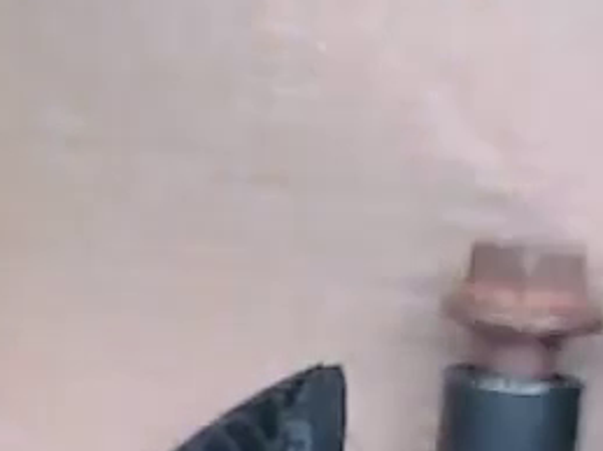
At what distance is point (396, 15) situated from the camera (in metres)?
0.15

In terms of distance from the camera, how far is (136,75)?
0.532ft

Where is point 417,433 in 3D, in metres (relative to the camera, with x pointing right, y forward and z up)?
(0.016, 0.150, -0.030)

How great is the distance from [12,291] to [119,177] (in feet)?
0.08

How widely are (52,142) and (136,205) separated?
0.02 meters

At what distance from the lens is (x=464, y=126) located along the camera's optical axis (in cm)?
14.7

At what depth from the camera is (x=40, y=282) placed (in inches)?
6.60

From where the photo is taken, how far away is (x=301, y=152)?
155mm

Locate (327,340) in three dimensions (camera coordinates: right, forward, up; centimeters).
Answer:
(0.4, 15.4, -1.7)

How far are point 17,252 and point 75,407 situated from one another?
0.082ft

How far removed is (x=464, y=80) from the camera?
0.482ft

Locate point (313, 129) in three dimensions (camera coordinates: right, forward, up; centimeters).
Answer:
(0.2, 15.4, 1.4)

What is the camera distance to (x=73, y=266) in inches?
6.54

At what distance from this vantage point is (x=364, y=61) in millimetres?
151

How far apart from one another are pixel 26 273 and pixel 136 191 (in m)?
0.02

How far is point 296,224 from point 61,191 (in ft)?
0.12

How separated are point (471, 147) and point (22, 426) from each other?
0.262 ft

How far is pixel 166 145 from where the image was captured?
6.34 inches
